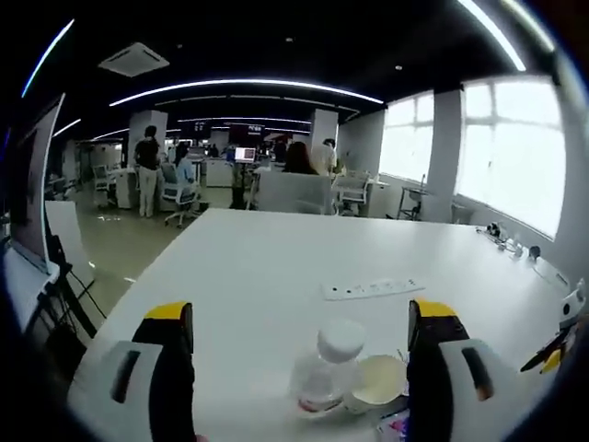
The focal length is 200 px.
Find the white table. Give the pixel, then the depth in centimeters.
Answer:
(275, 267), 49.1 centimeters

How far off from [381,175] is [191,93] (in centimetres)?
532.7

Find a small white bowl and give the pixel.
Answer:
(379, 382)

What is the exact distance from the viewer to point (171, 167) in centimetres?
226.1

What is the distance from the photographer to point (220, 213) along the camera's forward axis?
2.795ft

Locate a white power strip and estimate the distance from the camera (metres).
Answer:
(373,288), 0.431 metres

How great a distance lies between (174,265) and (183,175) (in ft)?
8.214

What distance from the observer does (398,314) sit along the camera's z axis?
341 mm

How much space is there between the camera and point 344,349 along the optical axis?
0.327 ft

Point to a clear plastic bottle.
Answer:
(327,368)

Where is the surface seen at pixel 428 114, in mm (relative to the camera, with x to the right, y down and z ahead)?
(2257, -1833, 2521)

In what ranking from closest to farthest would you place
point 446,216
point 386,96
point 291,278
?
1. point 291,278
2. point 446,216
3. point 386,96

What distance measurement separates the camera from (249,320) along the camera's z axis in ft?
1.013

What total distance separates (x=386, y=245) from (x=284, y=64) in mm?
3738

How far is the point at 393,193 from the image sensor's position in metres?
3.236

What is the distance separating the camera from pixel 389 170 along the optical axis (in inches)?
151.58

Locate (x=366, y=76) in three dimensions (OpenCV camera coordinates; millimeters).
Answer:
(1264, -2716, 2845)

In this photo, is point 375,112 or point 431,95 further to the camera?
point 375,112

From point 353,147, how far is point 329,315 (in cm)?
585.8

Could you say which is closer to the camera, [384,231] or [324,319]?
[324,319]

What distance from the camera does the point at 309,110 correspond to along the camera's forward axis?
5185 mm
